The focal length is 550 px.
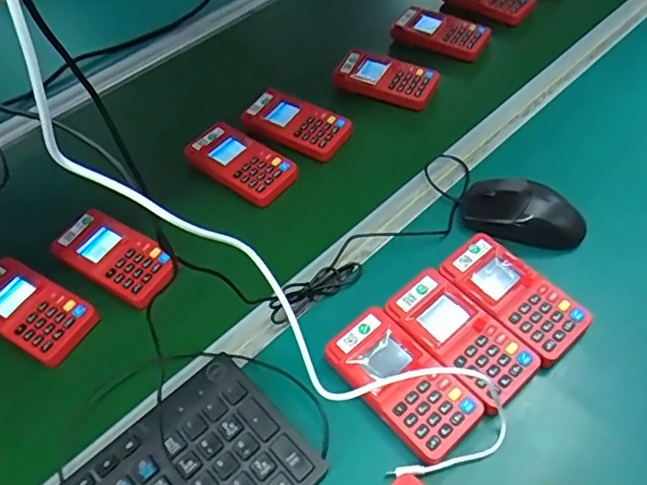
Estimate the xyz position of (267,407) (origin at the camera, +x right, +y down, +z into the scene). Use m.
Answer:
(-0.042, 0.126, 0.418)

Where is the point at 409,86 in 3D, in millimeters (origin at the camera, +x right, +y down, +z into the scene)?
(101, -184, 645)

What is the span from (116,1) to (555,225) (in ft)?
3.49

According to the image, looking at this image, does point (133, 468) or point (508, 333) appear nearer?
point (133, 468)

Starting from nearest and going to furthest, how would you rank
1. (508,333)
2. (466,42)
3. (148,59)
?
(508,333)
(466,42)
(148,59)

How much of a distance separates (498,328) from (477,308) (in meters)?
0.02

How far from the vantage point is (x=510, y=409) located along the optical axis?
1.351ft

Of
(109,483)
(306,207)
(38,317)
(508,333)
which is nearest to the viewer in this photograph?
(109,483)

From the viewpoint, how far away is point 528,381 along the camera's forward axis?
42.0 cm

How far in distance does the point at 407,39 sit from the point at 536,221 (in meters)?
0.36

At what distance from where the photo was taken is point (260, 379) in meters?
0.44

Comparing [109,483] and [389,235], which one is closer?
[109,483]

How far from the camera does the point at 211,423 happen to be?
0.41 m

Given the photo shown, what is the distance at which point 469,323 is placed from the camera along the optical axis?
44.5cm

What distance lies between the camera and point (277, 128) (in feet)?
2.05

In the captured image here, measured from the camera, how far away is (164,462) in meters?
0.40

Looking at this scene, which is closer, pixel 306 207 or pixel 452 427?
pixel 452 427

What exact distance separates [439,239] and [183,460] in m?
0.29

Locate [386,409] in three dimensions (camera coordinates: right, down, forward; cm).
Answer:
(4.7, 12.4, 40.8)

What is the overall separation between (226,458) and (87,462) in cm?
10.2

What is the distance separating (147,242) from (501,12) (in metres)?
0.53

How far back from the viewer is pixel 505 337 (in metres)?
0.43

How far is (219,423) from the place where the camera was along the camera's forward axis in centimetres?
41.1
